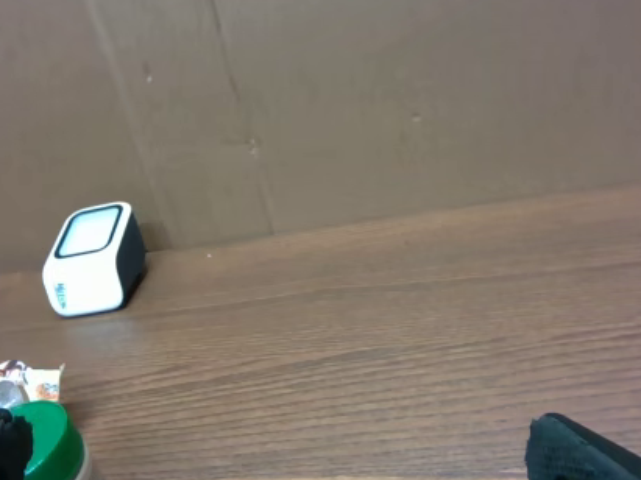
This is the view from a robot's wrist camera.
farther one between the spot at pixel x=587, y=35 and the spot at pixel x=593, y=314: the spot at pixel x=587, y=35
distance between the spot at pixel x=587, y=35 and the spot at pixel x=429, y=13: 15.5 cm
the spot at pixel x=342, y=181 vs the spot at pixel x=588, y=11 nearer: the spot at pixel x=588, y=11
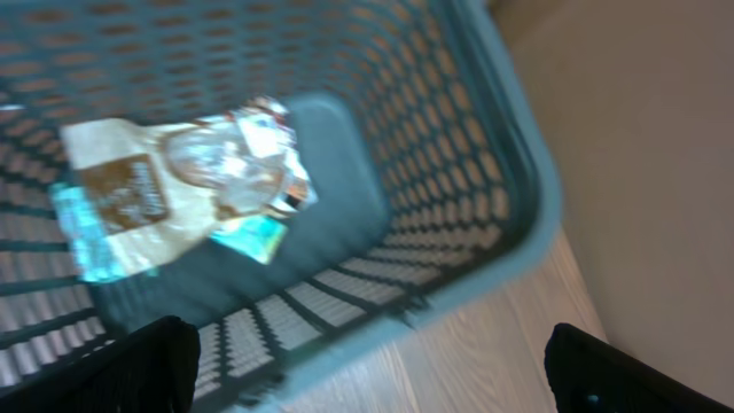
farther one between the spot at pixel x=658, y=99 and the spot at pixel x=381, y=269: the spot at pixel x=658, y=99
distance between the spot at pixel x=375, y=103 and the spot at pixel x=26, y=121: 33.6 cm
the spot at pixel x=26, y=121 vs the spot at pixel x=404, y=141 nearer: the spot at pixel x=26, y=121
